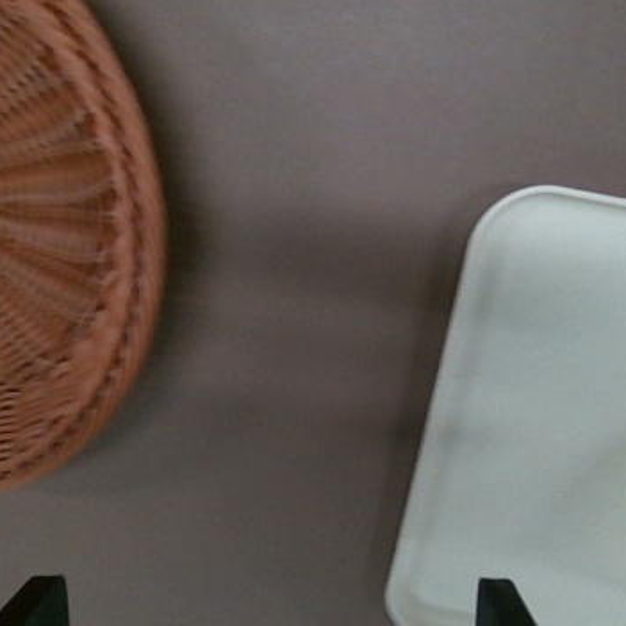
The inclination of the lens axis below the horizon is 73°.
